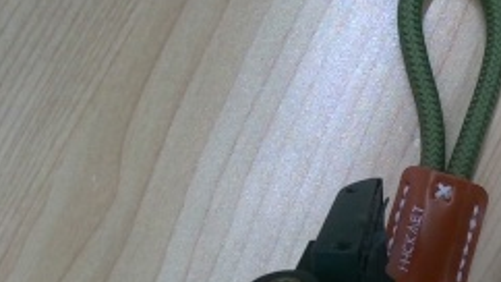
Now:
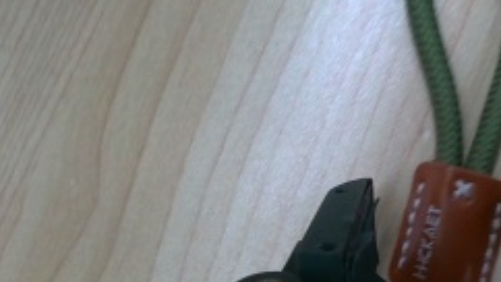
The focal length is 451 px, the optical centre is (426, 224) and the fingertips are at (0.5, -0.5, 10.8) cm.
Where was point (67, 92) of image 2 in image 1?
[95, 97]
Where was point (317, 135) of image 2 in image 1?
[319, 140]
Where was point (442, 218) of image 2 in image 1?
[424, 217]
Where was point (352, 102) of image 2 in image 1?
[351, 112]
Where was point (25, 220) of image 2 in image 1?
[48, 212]
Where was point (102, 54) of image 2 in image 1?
[129, 65]
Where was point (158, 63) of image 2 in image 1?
[179, 73]
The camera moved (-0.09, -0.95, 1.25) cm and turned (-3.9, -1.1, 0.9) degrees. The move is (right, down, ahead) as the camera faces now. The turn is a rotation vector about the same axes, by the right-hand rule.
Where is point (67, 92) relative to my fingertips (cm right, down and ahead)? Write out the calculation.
Same point in image 1: (95, 97)
Lens distortion: small
Without the rotation = (95, 97) rotated by (3.9, 1.1, -0.9) degrees = (99, 70)
Parallax in x = 99 - 67 = 32 px
Pixels from centre = 99 - 426 = -327 px
Depth = (focal length · move right - pixels from centre · move ahead) / parallax = (451 · (-0.09) - (-327) · 1.25) / 32 = (-40.59 - (-408.75)) / 32 = 368.16 / 32 = 11.5 cm
Right of the camera = (x - centre x) · depth / focal length = (67 - 426) · 11.5 / 451 = -9.2 cm
Down from the camera = (y - centre y) · depth / focal length = (92 - 224) · 11.5 / 451 = -3.4 cm
From the fingertips = (right, down, depth) - fingertips = (-9.2, -3.4, 11.5) - (0.5, -0.5, 10.8) = (-9.7, -2.9, 0.7) cm
If I closed now, would that point be between the fingertips? no
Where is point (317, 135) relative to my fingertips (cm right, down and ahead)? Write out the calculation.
Same point in image 1: (319, 140)
Lens distortion: small
Without the rotation = (319, 140) rotated by (3.9, 1.1, -0.9) degrees = (325, 110)
Parallax in y = 110 - 135 = -25 px
Pixels from centre = 110 - 224 = -114 px
Depth = (focal length · move down - pixels from centre · move ahead) / parallax = (451 · (-0.95) - (-114) · 1.25) / (-25) = (-428.45 - (-142.5)) / (-25) = -285.95 / (-25) = 11.4 cm
Right of the camera = (x - centre x) · depth / focal length = (317 - 426) · 11.4 / 451 = -2.8 cm
Down from the camera = (y - centre y) · depth / focal length = (135 - 224) · 11.4 / 451 = -2.2 cm
From the fingertips = (right, down, depth) - fingertips = (-2.8, -2.2, 11.4) - (0.5, -0.5, 10.8) = (-3.3, -1.7, 0.6) cm
If I closed now, would that point be between the fingertips? maybe
